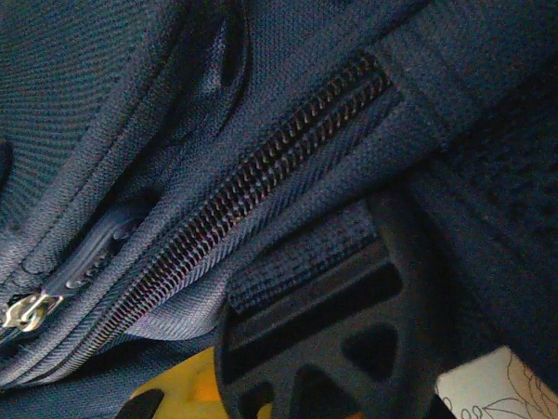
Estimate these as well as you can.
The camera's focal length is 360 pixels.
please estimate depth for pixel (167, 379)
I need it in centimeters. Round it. 7
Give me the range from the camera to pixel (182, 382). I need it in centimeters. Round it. 7
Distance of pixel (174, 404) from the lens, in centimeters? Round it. 6
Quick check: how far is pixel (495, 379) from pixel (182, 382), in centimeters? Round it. 9
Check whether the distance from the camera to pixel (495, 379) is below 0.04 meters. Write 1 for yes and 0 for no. 0
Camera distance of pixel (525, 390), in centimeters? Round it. 10
